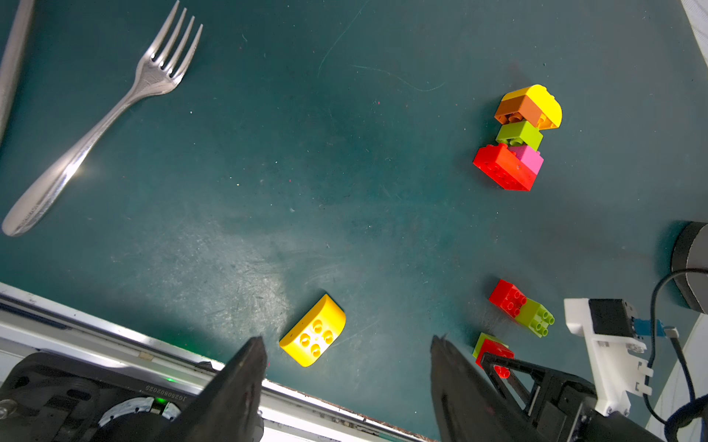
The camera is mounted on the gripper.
Say the depth of the fork near (158,79). Report lengths in metres. Leave out the unit.

0.187

Say the depth of the yellow round-topped brick near (318,329). Report lengths in metres. Leave out the unit.

0.232

Say the depth of the lime green brick near (517,134). Report lengths in metres. Leave out the unit.

0.263

Is the breadth of the yellow round-topped brick near (318,329) smaller than 0.07 meters? Answer yes or no.

yes

How long would a straight line from the fork near (158,79) to the lime green brick near (517,134) be? Report lengths in metres. Leave out the unit.

0.332

